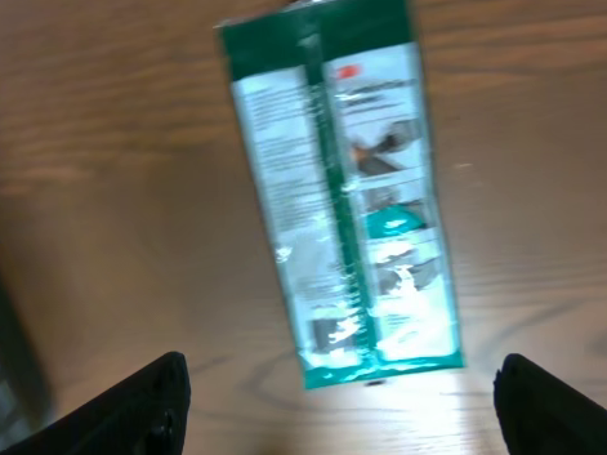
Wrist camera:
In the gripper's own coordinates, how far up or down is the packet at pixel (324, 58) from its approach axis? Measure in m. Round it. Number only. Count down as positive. -0.05
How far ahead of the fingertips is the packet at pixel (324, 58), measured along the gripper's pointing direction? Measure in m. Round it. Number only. 0.25
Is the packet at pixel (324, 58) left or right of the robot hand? left
